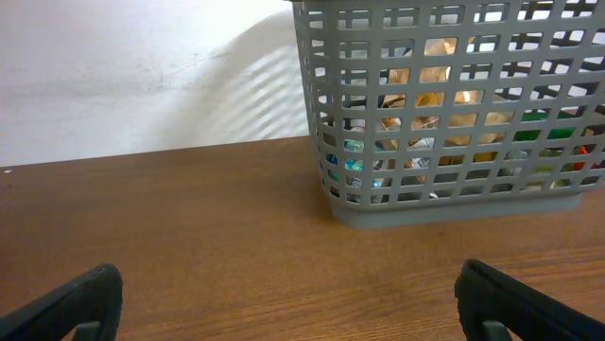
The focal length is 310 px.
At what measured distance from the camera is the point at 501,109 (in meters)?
0.287

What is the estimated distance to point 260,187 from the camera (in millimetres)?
472

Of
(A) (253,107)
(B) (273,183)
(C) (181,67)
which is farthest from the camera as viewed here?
(A) (253,107)

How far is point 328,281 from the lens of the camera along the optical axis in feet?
1.019

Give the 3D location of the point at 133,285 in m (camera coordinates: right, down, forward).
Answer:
(-0.175, 0.118, 0.315)

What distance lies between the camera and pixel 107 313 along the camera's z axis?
0.284ft

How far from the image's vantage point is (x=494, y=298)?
3.05 inches

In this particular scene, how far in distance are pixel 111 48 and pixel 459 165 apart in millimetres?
555

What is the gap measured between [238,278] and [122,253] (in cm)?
15.1

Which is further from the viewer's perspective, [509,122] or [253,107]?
[253,107]

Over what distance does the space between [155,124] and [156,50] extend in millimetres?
134

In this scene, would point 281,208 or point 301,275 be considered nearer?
point 301,275

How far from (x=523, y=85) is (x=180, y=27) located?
0.492m

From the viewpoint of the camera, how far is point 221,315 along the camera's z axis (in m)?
0.281

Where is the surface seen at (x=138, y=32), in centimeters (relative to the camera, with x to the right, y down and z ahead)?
(-27.0, -22.7, 50.1)

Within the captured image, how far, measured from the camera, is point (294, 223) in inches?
15.47

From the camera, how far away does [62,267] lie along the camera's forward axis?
34.3cm
